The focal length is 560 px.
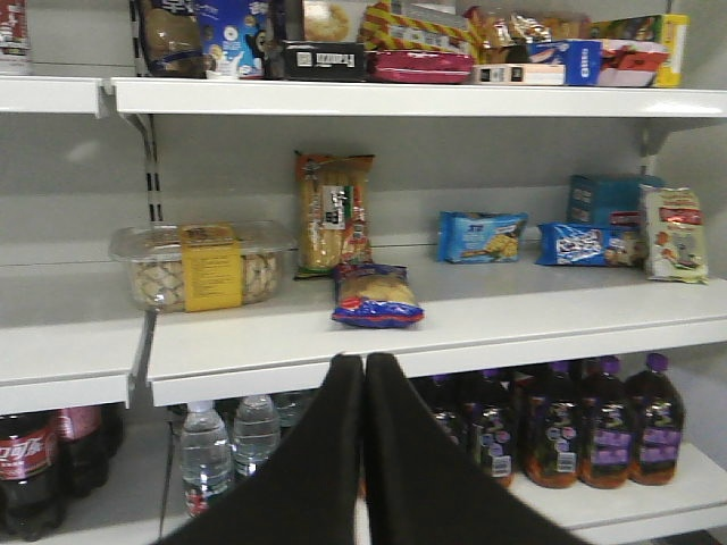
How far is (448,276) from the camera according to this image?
2.944 ft

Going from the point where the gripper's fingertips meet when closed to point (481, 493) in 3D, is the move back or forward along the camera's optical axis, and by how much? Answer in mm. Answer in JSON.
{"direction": "back", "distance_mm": 51}

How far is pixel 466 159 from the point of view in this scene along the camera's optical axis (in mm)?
1014

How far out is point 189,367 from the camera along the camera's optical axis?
1.964ft

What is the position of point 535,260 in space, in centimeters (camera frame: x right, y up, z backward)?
(30.0, -0.8, -99.0)

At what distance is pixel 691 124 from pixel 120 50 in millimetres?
997

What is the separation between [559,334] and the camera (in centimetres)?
70.2

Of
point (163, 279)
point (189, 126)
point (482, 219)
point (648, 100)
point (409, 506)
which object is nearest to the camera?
point (409, 506)

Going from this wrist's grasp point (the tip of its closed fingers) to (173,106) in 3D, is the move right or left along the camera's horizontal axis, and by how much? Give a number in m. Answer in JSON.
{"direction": "left", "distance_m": 0.172}

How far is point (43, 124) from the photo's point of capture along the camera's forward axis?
81.5cm

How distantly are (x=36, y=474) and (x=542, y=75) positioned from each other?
798 mm

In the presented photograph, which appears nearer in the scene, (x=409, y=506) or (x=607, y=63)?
(x=409, y=506)

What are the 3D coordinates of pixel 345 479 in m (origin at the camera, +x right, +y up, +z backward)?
(-0.002, -0.029, -0.072)

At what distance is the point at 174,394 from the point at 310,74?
1.169ft

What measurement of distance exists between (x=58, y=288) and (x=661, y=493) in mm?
941

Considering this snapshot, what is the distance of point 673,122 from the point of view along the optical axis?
106.8 cm

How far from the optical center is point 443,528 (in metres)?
0.060

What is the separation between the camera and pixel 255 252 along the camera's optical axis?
0.733 m

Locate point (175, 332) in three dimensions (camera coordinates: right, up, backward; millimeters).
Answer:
(-228, -92, -677)

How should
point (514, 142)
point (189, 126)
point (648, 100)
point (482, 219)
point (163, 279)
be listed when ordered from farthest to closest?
point (514, 142) > point (482, 219) > point (189, 126) > point (163, 279) > point (648, 100)

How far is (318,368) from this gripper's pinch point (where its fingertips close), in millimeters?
511

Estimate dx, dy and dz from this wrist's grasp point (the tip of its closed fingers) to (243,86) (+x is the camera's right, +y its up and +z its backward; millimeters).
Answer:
(-113, 187, -400)

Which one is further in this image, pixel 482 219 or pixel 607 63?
pixel 482 219

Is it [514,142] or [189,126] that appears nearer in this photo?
[189,126]

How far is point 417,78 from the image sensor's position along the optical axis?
2.134 feet

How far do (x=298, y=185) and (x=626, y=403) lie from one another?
0.601 metres
